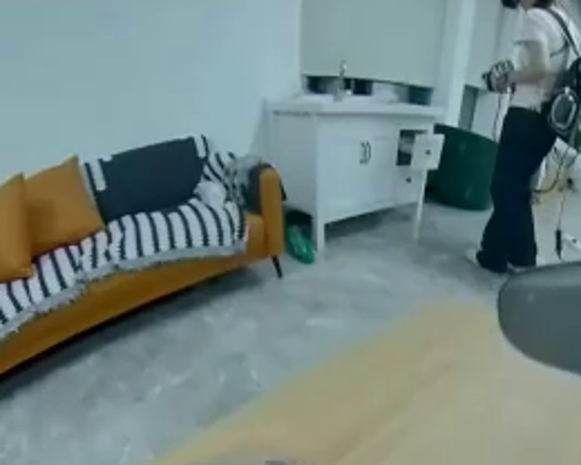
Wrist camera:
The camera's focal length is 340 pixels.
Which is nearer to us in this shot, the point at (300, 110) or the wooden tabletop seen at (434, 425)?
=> wooden tabletop seen at (434, 425)
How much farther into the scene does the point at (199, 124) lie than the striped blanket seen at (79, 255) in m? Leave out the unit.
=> 0.63
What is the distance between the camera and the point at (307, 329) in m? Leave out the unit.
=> 1.29
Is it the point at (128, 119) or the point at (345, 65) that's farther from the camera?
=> point at (345, 65)
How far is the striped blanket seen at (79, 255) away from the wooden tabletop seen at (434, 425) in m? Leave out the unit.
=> 1.31
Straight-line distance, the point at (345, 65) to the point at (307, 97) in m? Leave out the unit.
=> 0.50
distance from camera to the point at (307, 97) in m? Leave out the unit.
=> 2.04
